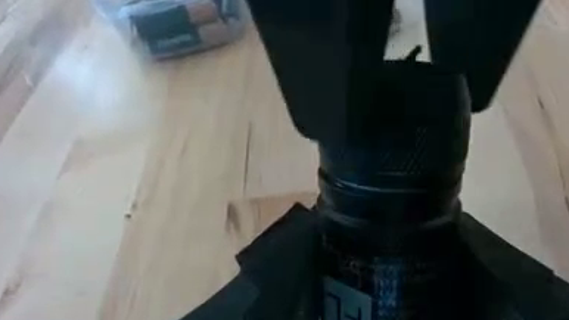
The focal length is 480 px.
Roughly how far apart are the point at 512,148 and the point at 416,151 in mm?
149

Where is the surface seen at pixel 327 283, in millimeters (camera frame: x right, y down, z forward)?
(8, 22, 83)

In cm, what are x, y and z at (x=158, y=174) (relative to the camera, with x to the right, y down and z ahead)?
(-6.1, 0.7, 24.1)

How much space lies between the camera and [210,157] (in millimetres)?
242

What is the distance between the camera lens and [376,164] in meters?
0.081

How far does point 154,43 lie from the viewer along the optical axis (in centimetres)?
30.4

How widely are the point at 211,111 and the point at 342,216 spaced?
0.190 m

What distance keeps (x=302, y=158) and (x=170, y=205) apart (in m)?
0.065

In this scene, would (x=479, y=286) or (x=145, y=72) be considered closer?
(x=479, y=286)

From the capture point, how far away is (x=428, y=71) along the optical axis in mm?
81

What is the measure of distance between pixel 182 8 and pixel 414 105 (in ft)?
0.796

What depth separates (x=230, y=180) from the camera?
229 mm

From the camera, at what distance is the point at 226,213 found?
216mm

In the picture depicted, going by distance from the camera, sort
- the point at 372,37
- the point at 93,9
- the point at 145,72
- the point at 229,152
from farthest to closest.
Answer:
the point at 93,9 > the point at 145,72 > the point at 229,152 > the point at 372,37

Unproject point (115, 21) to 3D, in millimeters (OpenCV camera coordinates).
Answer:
(-99, -83, 293)

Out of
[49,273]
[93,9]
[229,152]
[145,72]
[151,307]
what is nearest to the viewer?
[151,307]

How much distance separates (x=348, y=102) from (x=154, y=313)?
0.146m

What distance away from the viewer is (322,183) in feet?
0.300

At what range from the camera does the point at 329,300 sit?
0.301 feet

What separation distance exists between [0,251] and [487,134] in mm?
227

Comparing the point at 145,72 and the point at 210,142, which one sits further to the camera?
the point at 145,72

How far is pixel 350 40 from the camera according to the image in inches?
2.58
